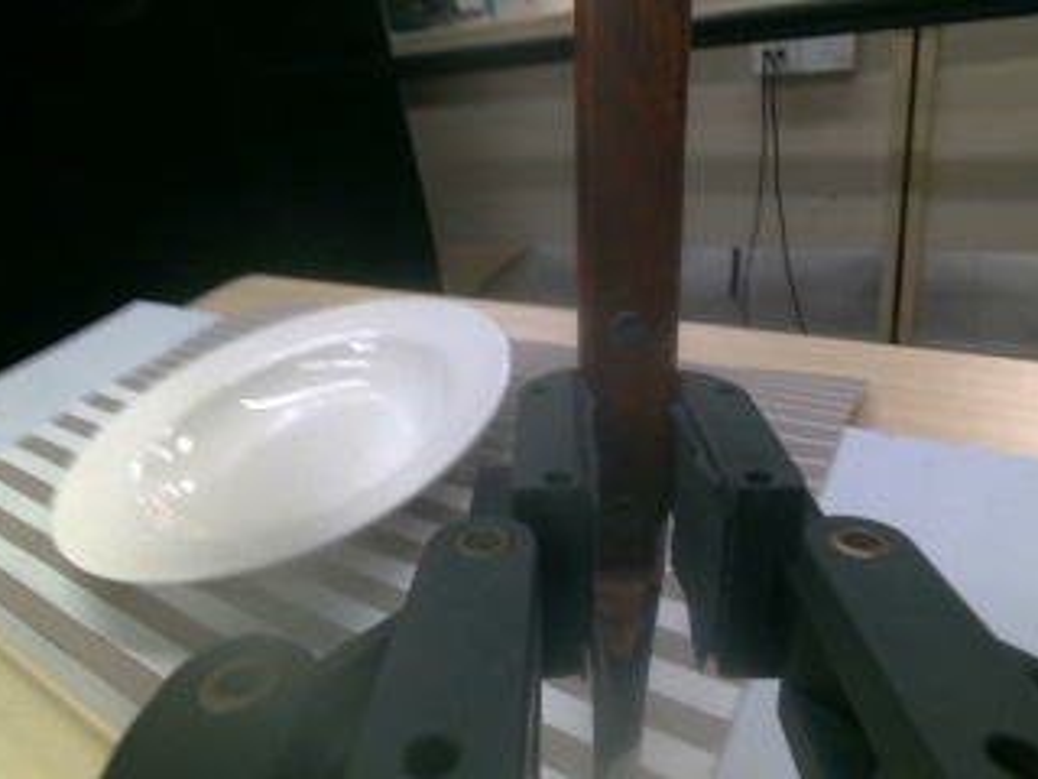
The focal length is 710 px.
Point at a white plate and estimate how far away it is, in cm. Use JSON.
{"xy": [309, 426], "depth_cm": 36.6}
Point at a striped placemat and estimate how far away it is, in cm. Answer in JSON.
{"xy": [108, 634], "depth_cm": 27.5}
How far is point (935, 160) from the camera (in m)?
1.22
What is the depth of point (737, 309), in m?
1.55
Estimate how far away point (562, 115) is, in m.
1.49
